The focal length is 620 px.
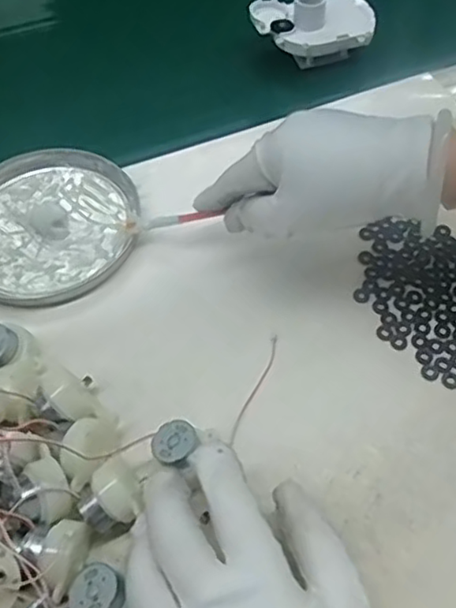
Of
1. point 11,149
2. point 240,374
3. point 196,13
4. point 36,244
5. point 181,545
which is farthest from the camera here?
point 11,149

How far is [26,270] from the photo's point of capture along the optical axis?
0.431 meters

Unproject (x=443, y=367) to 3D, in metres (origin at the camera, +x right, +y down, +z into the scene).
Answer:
(0.132, 0.038, 0.372)

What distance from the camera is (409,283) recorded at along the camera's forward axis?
1.330 feet

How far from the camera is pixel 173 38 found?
5.056 feet

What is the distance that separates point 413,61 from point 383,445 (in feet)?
3.283

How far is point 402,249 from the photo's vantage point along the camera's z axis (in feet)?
1.374

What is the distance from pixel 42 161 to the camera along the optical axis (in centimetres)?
47.3

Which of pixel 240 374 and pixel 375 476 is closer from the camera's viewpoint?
pixel 375 476

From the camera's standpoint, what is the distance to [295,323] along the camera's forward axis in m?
0.397

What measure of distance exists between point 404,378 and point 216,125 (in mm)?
1408

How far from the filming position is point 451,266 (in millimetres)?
410

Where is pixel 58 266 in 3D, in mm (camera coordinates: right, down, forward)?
(-114, -27, 431)

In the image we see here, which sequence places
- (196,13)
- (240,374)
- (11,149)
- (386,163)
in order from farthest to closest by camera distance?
(11,149) > (196,13) > (240,374) > (386,163)

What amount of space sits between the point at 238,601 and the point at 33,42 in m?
1.594

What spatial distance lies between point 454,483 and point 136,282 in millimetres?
229

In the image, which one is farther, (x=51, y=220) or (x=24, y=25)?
(x=24, y=25)

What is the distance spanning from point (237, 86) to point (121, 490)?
1.425 meters

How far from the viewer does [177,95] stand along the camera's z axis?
1.639m

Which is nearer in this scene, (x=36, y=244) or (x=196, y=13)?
(x=36, y=244)

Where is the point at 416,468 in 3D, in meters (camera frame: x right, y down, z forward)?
(0.105, 0.090, 0.344)

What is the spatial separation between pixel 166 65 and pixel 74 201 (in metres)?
1.273

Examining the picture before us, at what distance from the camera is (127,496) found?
12.65 inches
